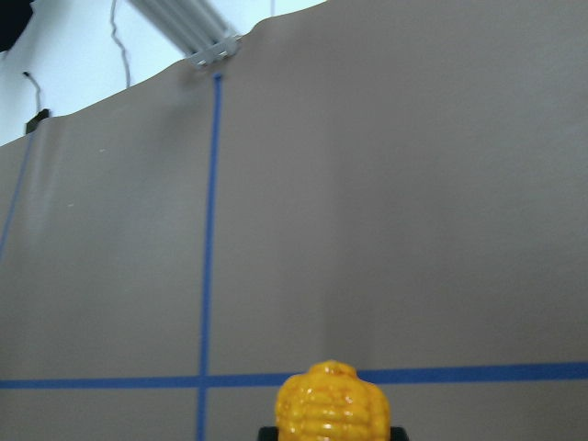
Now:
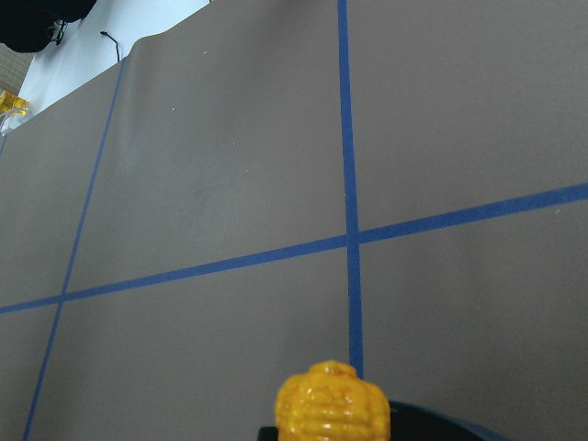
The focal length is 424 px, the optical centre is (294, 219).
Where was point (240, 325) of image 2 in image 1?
out of view
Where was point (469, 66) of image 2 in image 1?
[272, 247]
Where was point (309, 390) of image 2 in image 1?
moved
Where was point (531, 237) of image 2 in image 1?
hidden
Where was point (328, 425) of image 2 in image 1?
moved
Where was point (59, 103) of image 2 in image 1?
out of view
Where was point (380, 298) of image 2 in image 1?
out of view
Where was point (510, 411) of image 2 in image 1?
out of view
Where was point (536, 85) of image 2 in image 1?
[311, 282]
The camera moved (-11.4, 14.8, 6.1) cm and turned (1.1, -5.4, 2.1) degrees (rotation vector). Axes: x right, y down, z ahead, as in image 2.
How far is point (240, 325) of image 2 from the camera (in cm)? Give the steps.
Match in image 1: out of view, so can't triangulate
Depth ≈ 35.0 cm
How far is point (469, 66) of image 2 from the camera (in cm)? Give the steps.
Match in image 1: (272, 247)
Lens distortion: small
Corrected for the turn = (272, 247) rotated by (-1.1, 5.4, -2.1) degrees = (313, 255)
Shift in y = 255 - 66 = 189 px
Pixels from centre = 255 - 219 = 36 px
Depth = (focal length · move down - pixels from centre · move ahead) / shift = (424 · 14.8 - 36 · 6.1) / 189 = (6275.2 - 219.6) / 189 = 6055.6 / 189 = 32.0 cm
